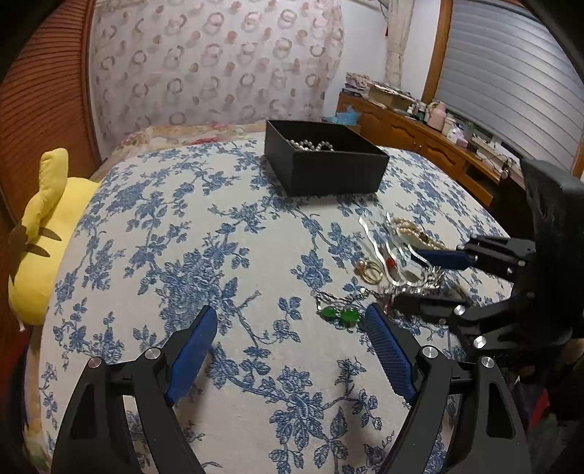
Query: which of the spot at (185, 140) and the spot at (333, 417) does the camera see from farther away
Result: the spot at (185, 140)
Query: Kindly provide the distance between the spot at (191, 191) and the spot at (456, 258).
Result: around 11.0 inches
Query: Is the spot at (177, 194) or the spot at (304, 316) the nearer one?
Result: the spot at (304, 316)
